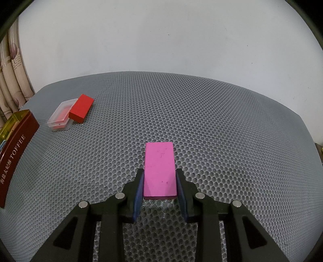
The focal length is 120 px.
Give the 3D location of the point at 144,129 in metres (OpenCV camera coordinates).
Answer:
(-0.029, -0.010, 0.197)

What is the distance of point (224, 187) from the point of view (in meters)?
0.14

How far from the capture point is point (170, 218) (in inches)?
4.49

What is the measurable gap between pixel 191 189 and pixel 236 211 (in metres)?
0.04

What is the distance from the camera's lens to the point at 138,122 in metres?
0.21

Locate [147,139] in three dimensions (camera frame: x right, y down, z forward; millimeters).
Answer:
(-23, 6, 184)

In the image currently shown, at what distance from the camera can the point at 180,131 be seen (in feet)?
0.64

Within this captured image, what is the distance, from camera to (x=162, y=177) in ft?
0.36

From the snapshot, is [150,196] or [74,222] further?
[150,196]

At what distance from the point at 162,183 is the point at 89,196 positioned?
4.07 inches

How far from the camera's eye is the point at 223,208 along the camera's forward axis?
2.54 inches

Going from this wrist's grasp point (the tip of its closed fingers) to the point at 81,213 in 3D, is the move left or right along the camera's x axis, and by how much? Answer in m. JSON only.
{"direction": "left", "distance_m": 0.049}

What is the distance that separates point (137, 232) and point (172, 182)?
0.246 ft

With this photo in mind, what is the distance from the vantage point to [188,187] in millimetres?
89

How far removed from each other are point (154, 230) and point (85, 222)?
0.09 m

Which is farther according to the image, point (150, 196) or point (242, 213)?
point (150, 196)

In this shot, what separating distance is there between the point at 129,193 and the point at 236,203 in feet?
0.24

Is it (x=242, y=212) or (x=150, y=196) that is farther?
(x=150, y=196)

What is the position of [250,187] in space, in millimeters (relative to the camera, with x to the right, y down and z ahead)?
(121, 72, 130)

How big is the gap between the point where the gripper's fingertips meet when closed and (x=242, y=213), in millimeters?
91

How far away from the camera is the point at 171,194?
0.10m

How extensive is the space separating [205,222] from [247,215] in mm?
29

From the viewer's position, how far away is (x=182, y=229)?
106 millimetres

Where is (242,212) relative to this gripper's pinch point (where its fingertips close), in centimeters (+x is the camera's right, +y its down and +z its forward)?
(4.7, 1.1, -7.6)
